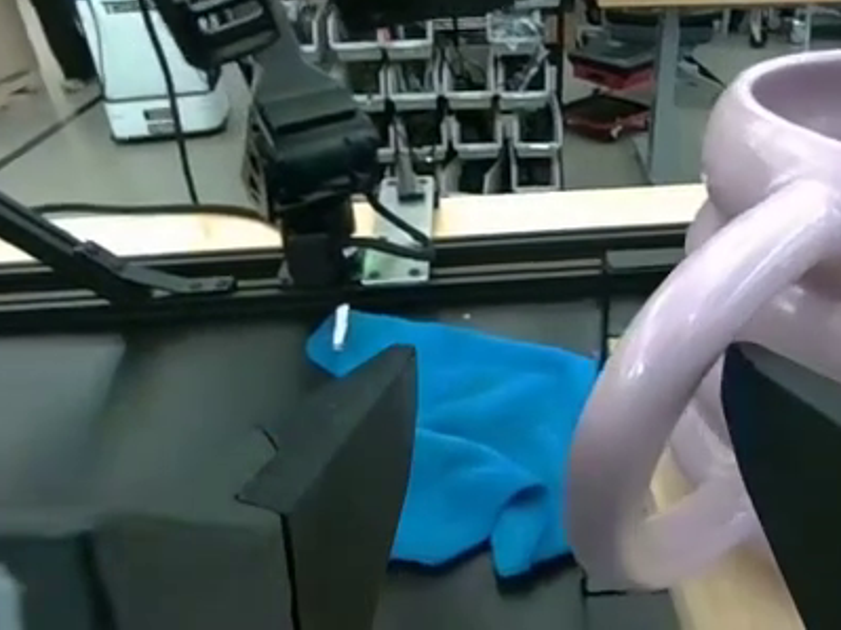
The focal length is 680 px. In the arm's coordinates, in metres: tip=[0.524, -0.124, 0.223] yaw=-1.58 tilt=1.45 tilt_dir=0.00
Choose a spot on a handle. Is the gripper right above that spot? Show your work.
Handle: pixel (768, 247)
Where the gripper would land: below the picture
Gap right in the picture ≈ 0.030 m
Gap up in the picture ≈ 0.001 m
Picture right, in the arm's axes = (cos(yaw), sin(yaw)) = (cos(-1.58), sin(-1.58)) = (-0.009, -1.000)
Picture up, in the arm's axes = (-sin(yaw), cos(yaw)) = (1.000, -0.009)
Move = gap right × picture right + gap up × picture up = 0.030 × (-0.009, -1.000) + 0.001 × (1.000, -0.009) = (0.001, -0.030) m
Target = tip + move = (0.524, -0.124) + (0.001, -0.030) = (0.525, -0.154) m
Distance to move = √(0.001² + (-0.030)²) = 0.030 m
Lined up (within 0.02 m)? 0.030 ≥ 0.02, so no
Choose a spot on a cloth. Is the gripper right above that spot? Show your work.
Cloth: pixel (502, 388)
Where the gripper would land: below the picture
Gap right in the picture ≈ -0.019 m
Gap up in the picture ≈ 0.229 m
Picture right, in the arm's axes = (cos(yaw), sin(yaw)) = (cos(-1.58), sin(-1.58)) = (-0.009, -1.000)
Picture up, in the arm's axes = (-sin(yaw), cos(yaw)) = (1.000, -0.009)
Move = gap right × picture right + gap up × picture up = -0.019 × (-0.009, -1.000) + 0.229 × (1.000, -0.009) = (0.229, 0.017) m
Target = tip + move = (0.524, -0.124) + (0.229, 0.017) = (0.753, -0.107) m
Distance to move = √(0.229² + 0.017²) = 0.230 m
Lined up (within 0.02 m)? 0.230 ≥ 0.02, so no
